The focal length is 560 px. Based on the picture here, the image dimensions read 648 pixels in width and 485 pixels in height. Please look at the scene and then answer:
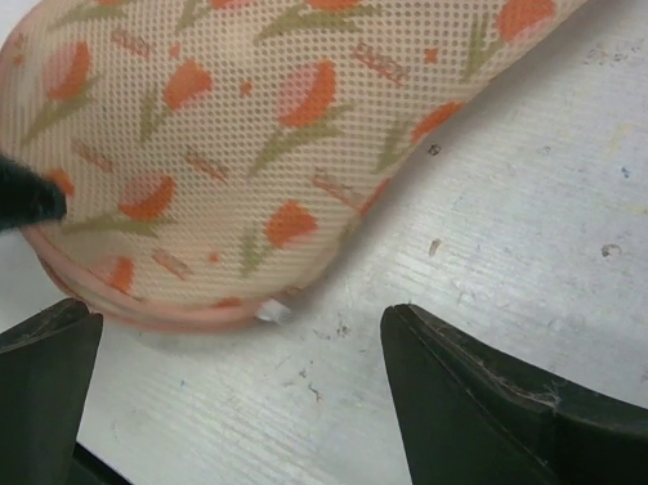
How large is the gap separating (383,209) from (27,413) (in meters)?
0.177

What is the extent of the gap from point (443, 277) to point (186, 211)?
11.0 centimetres

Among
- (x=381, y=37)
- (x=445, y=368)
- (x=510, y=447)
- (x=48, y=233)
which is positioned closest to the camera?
(x=510, y=447)

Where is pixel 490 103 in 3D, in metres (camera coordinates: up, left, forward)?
(0.059, -0.069, 0.248)

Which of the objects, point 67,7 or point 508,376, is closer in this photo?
point 508,376

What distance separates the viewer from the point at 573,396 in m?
0.089

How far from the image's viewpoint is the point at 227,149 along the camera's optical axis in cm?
22.9

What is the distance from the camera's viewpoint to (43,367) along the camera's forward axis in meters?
0.107

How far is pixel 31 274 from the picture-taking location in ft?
0.964

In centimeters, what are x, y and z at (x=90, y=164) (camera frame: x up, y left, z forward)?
(3.6, 10.5, 24.1)

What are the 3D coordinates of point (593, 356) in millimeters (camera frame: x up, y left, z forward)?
(-41, -96, 214)

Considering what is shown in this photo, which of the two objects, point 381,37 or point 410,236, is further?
point 410,236

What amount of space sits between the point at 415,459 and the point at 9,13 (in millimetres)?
386

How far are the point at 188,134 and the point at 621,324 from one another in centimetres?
18.0

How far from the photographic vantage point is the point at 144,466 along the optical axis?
248 millimetres

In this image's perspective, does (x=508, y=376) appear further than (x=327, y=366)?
No

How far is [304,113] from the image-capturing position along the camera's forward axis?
0.220 m

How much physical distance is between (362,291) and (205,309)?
6.7 cm

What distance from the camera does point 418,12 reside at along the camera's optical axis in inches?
8.42

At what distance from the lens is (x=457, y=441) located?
4.02 inches

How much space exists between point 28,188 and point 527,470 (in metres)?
0.179

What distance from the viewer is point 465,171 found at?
0.244 meters

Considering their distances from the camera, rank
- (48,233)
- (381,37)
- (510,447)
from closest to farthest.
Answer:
(510,447), (381,37), (48,233)
